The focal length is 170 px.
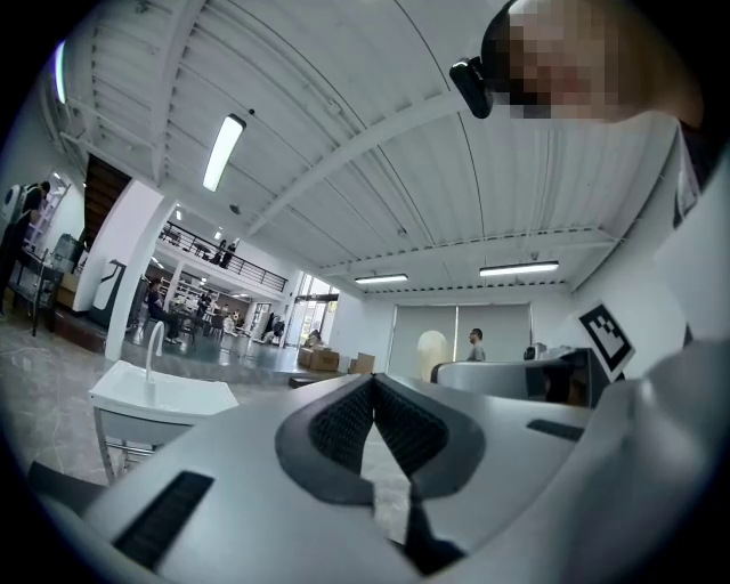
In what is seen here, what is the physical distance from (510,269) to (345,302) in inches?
181.13

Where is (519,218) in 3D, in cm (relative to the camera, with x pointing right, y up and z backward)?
(189.4, 90.6, -163.0)

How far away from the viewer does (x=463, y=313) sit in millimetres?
3989

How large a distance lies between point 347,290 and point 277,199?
3172 millimetres

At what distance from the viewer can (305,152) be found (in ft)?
4.621

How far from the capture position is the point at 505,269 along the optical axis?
6.829ft

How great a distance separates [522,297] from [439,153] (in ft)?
12.174

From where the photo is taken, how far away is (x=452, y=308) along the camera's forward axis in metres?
4.168

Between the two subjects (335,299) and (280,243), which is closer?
(280,243)

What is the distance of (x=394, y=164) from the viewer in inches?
57.05

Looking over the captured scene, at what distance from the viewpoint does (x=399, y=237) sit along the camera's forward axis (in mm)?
2569

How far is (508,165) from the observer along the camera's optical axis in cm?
111.8

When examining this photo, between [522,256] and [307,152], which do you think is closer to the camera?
[307,152]

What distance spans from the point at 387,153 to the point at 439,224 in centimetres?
116.8

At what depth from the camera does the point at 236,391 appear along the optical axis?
217.0 centimetres

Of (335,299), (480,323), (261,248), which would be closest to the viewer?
(261,248)

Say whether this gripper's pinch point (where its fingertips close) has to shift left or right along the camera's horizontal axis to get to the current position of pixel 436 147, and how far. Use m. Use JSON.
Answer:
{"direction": "right", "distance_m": 0.600}

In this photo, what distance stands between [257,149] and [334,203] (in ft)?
3.687

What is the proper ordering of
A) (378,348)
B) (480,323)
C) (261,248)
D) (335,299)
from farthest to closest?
(335,299), (378,348), (480,323), (261,248)

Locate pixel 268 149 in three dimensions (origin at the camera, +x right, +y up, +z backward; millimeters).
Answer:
(-1039, 1494, -1366)

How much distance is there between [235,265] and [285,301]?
95.99 inches

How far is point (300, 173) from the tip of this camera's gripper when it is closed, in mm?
2234

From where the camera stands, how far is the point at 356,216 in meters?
2.272

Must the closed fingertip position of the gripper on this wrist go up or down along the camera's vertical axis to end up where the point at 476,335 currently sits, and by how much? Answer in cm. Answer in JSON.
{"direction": "down", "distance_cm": 74.8}

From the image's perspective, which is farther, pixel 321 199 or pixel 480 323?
pixel 480 323

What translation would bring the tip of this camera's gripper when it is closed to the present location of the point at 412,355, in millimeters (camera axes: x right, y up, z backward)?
(1187, -1646, -4204)

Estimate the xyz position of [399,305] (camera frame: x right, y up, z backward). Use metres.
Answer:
(0.919, -0.393, -4.769)
